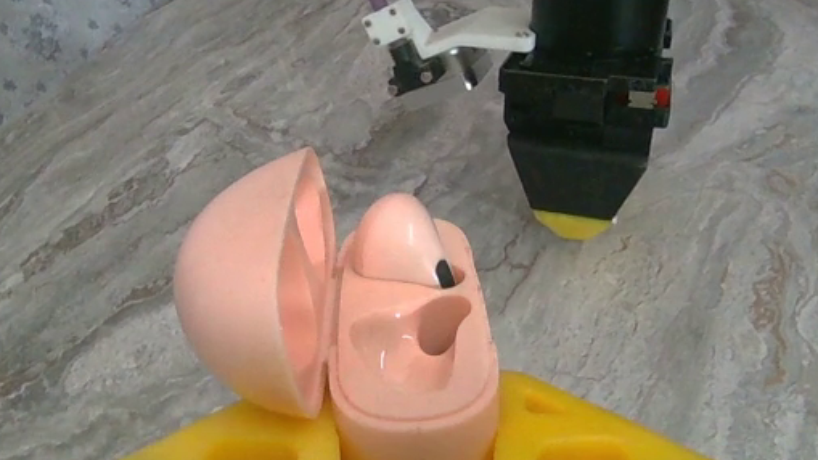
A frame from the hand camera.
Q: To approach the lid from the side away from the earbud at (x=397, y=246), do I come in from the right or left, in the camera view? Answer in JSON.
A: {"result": "left"}
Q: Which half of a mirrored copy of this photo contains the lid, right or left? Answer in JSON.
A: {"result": "right"}
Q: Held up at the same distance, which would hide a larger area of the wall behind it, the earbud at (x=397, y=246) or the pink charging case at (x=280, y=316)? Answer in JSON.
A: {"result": "the pink charging case"}
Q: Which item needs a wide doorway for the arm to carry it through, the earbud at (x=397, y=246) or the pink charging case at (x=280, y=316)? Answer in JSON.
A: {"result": "the pink charging case"}
